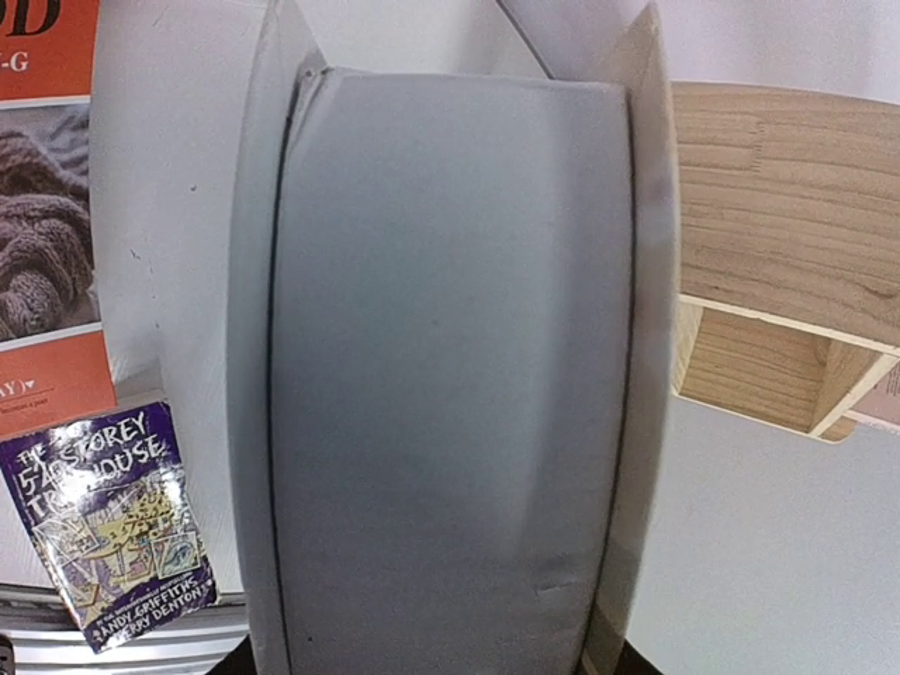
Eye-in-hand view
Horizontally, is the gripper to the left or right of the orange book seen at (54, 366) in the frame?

right

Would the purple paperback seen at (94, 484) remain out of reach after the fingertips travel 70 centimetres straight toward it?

No

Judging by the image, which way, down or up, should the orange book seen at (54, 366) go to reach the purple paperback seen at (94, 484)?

down

